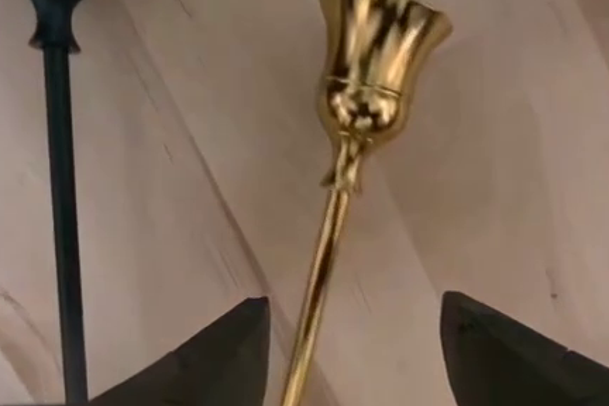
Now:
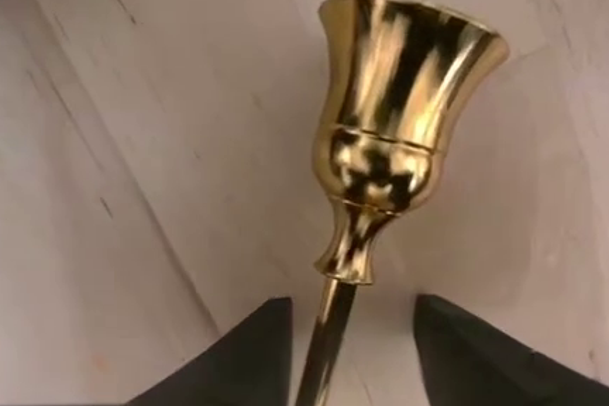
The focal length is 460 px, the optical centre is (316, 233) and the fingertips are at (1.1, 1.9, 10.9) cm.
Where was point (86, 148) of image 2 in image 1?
[156, 109]
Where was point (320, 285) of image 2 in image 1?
[324, 198]
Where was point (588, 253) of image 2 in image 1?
[541, 183]
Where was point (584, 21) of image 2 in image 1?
[528, 12]
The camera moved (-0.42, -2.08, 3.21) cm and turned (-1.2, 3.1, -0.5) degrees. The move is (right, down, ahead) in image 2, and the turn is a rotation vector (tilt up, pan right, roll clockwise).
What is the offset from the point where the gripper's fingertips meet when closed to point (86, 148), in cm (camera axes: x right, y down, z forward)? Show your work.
Match in image 1: (156, 109)
Lens distortion: small
Without the rotation = (156, 109) rotated by (1.2, -3.1, 0.5) degrees = (128, 94)
Shift in y = 94 - 148 = -54 px
Pixels from centre = 94 - 233 = -139 px
Depth = (focal length * move down - pixels from centre * move ahead) / shift = (460 * (-2.08) - (-139) * 3.21) / (-54) = (-956.8 - (-446.19)) / (-54) = -510.61 / (-54) = 9.5 cm
Right of the camera = (x - centre x) * depth / focal length = (86 - 316) * 9.5 / 460 = -4.8 cm
Down from the camera = (y - centre y) * depth / focal length = (148 - 233) * 9.5 / 460 = -1.8 cm
From the fingertips = (right, down, depth) - fingertips = (-4.8, -1.8, 9.5) - (1.1, 1.9, 10.9) = (-5.9, -3.7, -1.4) cm
Is that point where the fingertips would close? no
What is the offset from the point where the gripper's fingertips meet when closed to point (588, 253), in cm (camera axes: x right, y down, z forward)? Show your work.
Match in image 1: (541, 183)
Lens distortion: small
Without the rotation = (541, 183) rotated by (1.2, -3.1, 0.5) degrees = (512, 176)
Shift in y = 176 - 253 = -77 px
Pixels from centre = 176 - 233 = -57 px
Depth = (focal length * move down - pixels from centre * move ahead) / shift = (460 * (-2.08) - (-57) * 3.21) / (-77) = (-956.8 - (-182.97)) / (-77) = -773.83 / (-77) = 10.0 cm
Right of the camera = (x - centre x) * depth / focal length = (588 - 316) * 10.0 / 460 = 5.9 cm
Down from the camera = (y - centre y) * depth / focal length = (253 - 233) * 10.0 / 460 = 0.4 cm
From the fingertips = (right, down, depth) - fingertips = (5.9, 0.4, 10.0) - (1.1, 1.9, 10.9) = (4.8, -1.5, -0.9) cm
Is that point where the fingertips would close? maybe
